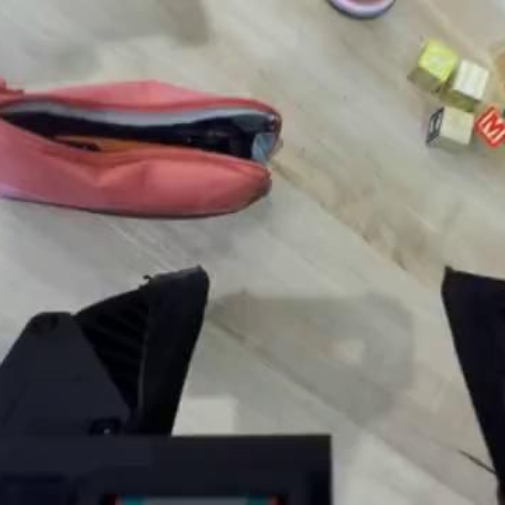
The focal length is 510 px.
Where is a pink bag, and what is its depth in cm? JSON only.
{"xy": [125, 147], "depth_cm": 35.1}
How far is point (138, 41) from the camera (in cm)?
43.5
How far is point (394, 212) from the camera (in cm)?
47.3
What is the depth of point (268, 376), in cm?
43.6
